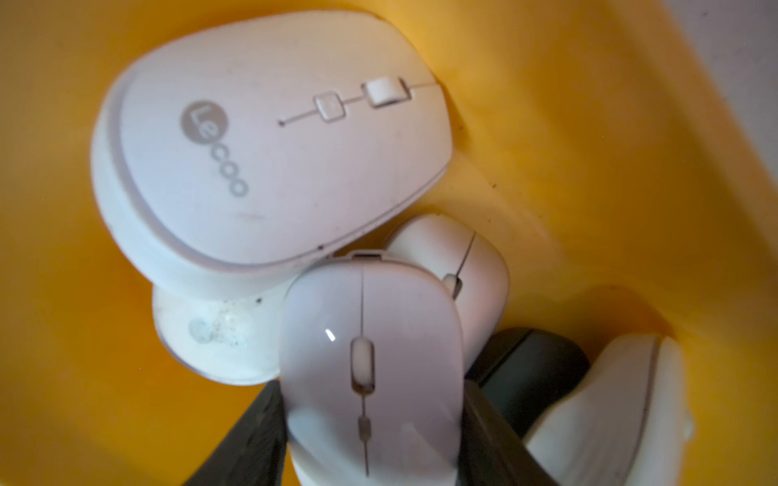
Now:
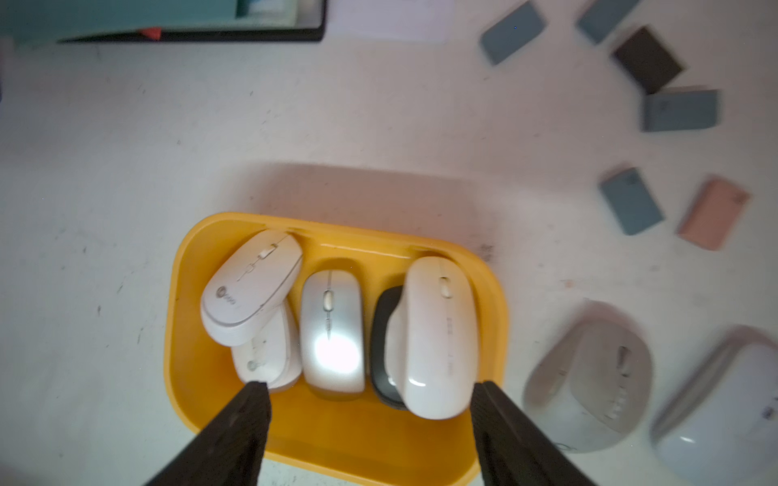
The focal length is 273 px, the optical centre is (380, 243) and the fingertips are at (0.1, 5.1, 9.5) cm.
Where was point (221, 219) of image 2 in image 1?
out of view
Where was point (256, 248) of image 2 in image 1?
[357, 58]
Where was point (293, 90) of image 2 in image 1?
out of view
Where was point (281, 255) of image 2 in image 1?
[417, 132]
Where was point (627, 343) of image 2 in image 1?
out of view
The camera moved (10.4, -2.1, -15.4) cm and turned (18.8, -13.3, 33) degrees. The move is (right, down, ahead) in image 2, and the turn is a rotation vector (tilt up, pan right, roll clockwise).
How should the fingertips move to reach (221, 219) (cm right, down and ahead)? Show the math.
In image 1: out of view, so can't triangulate
Depth: about 20.5 cm
Right of the camera: about -11.9 cm
Down from the camera: about -1.6 cm
Offset = (right, down, depth) - fingertips = (-11.9, -1.6, 20.5) - (0.1, 5.1, 9.5) = (-12.0, -6.7, 11.0) cm
Would the fingertips close on that exact spot? no
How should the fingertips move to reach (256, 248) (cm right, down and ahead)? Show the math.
In image 1: (357, 58)
Lens distortion: small
Corrected for the turn = (357, 58) rotated by (-18.8, 13.3, -33) degrees = (357, 185)
Shift in x = 357 - 256 = 101 px
Pixels from centre = 357 - 380 = -23 px
Depth = (focal length * move right - pixels from centre * move ahead) / shift = (273 * 10.4 - (-23) * (-15.4)) / 101 = (2839.2 - 354.2) / 101 = 2485 / 101 = 24.6 cm
Right of the camera = (x - centre x) * depth / focal length = (256 - 380) * 24.6 / 273 = -11.2 cm
Down from the camera = (y - centre y) * depth / focal length = (248 - 243) * 24.6 / 273 = 0.5 cm
Offset = (right, down, depth) - fingertips = (-11.2, 0.5, 24.6) - (0.1, 5.1, 9.5) = (-11.3, -4.6, 15.1) cm
Would the fingertips close on that exact spot? no
